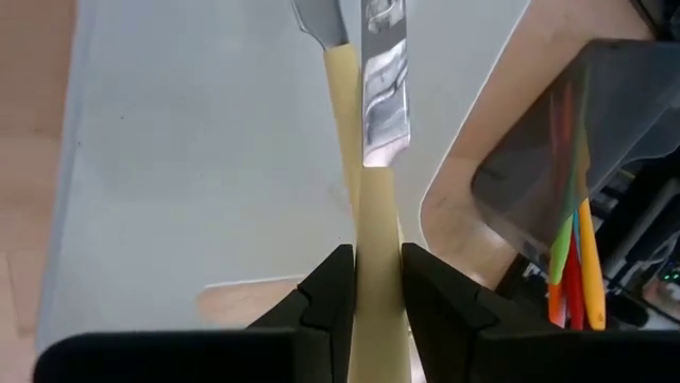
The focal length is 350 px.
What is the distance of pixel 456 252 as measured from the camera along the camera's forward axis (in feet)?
1.211

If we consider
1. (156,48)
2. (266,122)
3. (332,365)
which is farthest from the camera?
(266,122)

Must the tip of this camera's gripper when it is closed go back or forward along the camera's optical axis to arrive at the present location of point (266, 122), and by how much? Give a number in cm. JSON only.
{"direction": "forward", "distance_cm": 5.2}

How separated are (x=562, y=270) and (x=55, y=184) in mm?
310

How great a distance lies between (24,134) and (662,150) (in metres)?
0.490

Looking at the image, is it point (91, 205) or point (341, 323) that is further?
point (91, 205)

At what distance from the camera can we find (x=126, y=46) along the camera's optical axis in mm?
117

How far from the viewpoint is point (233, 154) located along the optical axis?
161 mm

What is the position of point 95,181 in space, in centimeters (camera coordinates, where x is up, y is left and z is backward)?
(0.5, 9.6, -13.3)

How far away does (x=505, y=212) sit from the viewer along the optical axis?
28.5cm

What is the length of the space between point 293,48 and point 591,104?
250mm

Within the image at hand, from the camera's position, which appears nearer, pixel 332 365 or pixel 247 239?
pixel 332 365

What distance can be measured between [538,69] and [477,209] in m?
0.135

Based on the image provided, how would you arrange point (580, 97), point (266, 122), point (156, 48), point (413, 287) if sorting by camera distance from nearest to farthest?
point (413, 287) → point (156, 48) → point (266, 122) → point (580, 97)

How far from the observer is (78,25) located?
0.107 m

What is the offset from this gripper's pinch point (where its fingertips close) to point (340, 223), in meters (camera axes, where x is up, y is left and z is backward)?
(0.000, 0.012, -0.123)

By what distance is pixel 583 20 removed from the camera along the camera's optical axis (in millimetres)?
274

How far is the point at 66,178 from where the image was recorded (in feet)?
0.416

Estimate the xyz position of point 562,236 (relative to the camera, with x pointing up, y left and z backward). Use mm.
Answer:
(-30, -160, -248)

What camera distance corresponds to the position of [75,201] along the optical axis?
5.22 inches

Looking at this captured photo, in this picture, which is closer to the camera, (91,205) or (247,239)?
(91,205)

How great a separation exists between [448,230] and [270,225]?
19.6cm

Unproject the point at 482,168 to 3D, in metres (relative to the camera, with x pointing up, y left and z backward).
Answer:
(0.023, -0.122, -0.299)

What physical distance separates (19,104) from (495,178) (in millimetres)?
294

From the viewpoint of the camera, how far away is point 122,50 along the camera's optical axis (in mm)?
116

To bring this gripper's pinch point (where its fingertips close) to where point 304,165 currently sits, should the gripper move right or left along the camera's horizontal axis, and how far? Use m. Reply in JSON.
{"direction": "left", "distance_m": 0.031}

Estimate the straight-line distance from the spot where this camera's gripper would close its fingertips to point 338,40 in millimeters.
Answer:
73
